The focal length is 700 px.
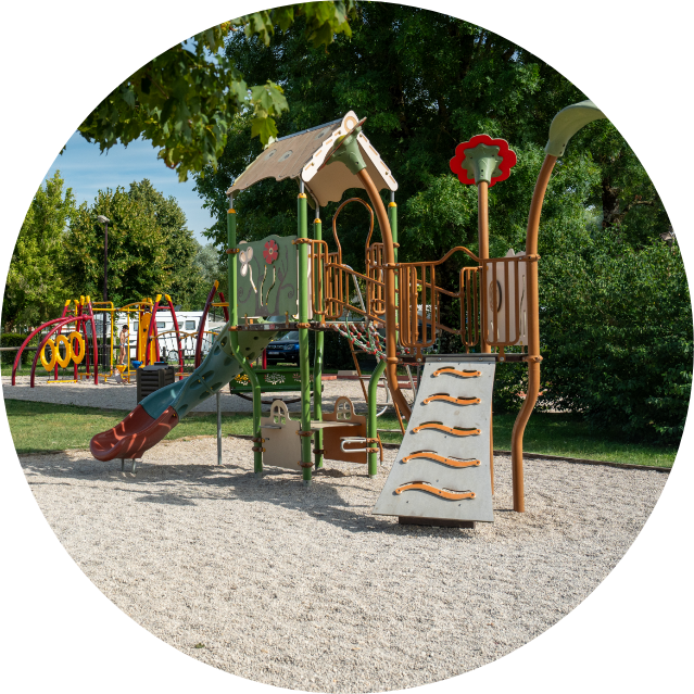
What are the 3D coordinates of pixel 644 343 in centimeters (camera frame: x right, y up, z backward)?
(436, 5, -1031)

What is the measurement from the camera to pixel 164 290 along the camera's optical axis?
4059 centimetres

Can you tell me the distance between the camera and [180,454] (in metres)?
10.4

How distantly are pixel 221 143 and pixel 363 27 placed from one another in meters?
10.2

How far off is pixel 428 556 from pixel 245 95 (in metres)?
3.67

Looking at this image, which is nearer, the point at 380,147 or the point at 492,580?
the point at 492,580

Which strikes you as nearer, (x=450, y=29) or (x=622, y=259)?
(x=622, y=259)

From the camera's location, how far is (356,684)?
3.19 metres

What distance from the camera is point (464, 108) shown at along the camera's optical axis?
13.7 meters

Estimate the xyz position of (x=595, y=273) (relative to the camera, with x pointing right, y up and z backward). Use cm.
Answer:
(410, 122, -1161)

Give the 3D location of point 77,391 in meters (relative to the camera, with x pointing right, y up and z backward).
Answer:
(-8.08, -1.34, -21.12)

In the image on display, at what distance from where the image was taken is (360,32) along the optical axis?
46.7 ft

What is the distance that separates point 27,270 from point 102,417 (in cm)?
2119

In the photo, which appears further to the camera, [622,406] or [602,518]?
[622,406]

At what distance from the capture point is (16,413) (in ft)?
49.8

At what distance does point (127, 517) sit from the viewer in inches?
258

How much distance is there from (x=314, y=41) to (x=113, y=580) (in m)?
4.08

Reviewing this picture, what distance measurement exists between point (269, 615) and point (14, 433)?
9667mm

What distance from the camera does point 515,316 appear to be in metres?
6.94

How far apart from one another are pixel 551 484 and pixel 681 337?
3.46 m

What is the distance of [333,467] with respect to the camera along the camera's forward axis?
9.47m

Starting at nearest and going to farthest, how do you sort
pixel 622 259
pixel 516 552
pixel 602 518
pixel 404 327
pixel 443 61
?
1. pixel 516 552
2. pixel 602 518
3. pixel 404 327
4. pixel 622 259
5. pixel 443 61

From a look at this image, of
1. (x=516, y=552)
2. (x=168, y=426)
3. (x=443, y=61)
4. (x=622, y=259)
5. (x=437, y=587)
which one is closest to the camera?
(x=437, y=587)
